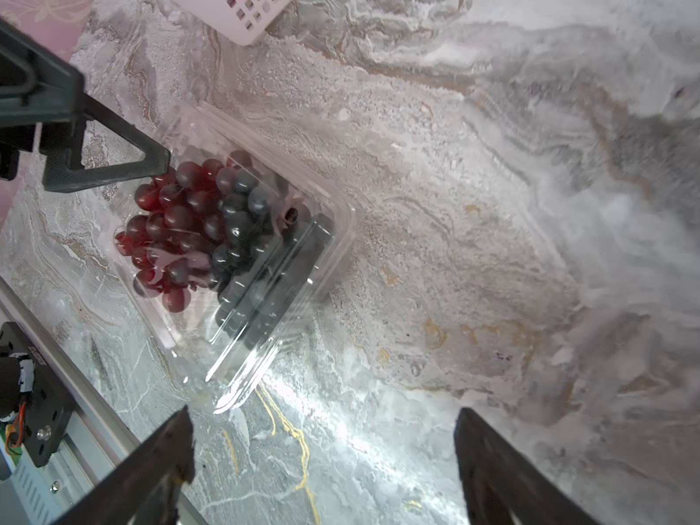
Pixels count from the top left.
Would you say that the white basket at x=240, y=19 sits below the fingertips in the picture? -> No.
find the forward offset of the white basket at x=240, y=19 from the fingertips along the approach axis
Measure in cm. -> Roughly 25.7 cm ahead of the tips.
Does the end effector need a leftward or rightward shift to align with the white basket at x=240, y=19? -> It's left for the white basket at x=240, y=19.
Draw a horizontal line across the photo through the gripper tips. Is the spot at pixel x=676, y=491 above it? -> No.
